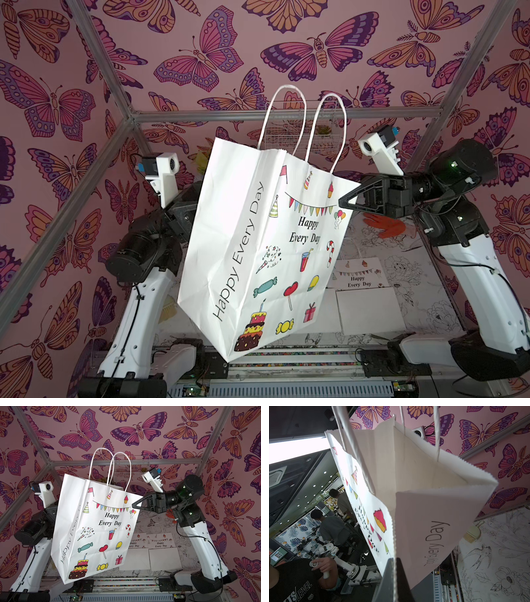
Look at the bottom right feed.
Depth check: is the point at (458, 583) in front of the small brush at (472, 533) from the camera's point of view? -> Yep.
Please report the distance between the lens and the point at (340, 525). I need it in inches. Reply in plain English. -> The camera is separated from the point at (340, 525) by 101 in.
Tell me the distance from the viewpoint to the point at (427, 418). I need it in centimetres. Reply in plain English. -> The z-distance from the camera to the point at (427, 418) is 58 cm.
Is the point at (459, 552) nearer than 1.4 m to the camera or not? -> Yep.
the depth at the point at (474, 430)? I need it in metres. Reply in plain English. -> The estimated depth of the point at (474, 430) from the camera is 0.57 m.
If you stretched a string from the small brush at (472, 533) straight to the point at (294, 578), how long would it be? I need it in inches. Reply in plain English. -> Going straight from the small brush at (472, 533) to the point at (294, 578) covers 45 in.
